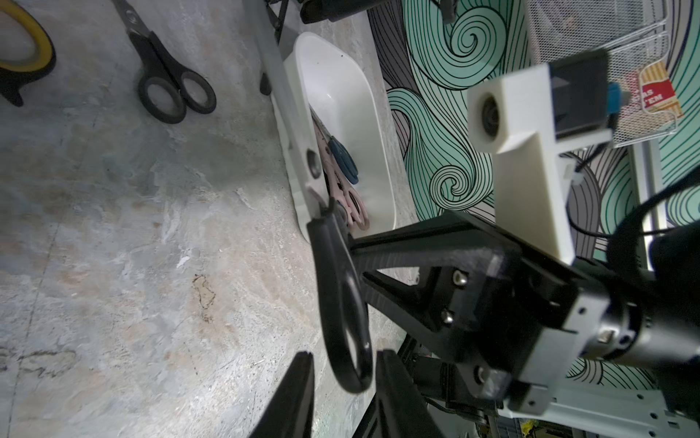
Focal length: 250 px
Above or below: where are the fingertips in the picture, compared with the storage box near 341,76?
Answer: Below
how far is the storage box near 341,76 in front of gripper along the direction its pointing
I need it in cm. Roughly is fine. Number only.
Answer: 34
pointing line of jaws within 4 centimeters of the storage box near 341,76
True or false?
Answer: False
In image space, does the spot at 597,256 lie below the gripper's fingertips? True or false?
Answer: False
